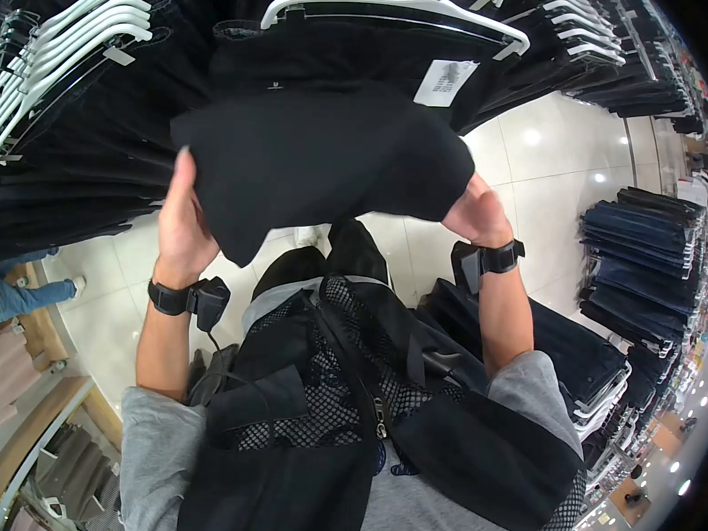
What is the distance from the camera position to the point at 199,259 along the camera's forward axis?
25.8cm

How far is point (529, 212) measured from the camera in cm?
138.6

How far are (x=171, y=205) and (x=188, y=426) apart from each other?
0.817ft

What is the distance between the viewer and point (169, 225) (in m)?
0.199

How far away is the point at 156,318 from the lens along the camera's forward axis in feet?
0.835

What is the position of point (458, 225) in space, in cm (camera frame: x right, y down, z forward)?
(12.3, -4.6, 30.6)

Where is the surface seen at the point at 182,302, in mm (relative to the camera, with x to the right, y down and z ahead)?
(-192, 42, 265)

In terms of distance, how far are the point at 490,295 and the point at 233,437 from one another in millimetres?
355

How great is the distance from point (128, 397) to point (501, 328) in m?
0.509

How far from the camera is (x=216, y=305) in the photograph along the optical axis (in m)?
0.270

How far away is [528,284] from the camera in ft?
4.912

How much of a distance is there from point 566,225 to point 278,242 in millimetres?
1914

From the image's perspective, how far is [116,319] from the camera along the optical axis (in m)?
1.148

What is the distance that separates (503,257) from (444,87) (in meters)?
0.308

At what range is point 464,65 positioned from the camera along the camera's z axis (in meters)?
0.317

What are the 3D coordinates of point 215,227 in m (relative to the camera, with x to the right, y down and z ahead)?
(-0.124, -0.035, 0.223)

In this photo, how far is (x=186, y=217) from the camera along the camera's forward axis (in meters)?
0.213

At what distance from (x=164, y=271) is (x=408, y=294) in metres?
1.353
